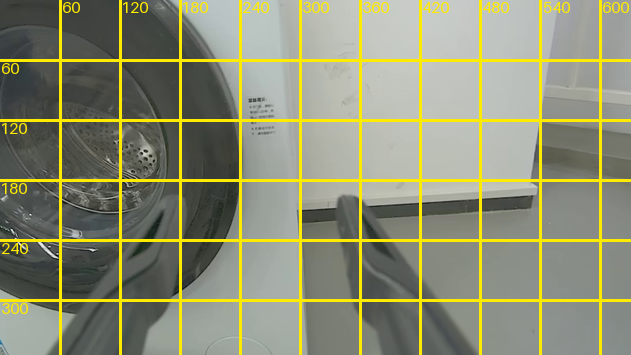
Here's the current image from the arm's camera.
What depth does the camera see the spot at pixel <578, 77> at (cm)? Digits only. 155.5
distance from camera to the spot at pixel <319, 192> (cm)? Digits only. 117.5
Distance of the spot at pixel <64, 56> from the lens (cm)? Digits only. 43.2
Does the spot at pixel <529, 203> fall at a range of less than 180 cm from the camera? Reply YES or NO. YES
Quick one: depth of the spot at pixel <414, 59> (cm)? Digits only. 103.9
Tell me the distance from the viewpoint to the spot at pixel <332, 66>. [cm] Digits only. 103.2
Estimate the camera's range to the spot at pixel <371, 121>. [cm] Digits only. 109.6
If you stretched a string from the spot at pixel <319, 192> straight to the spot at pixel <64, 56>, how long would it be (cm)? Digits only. 82.9
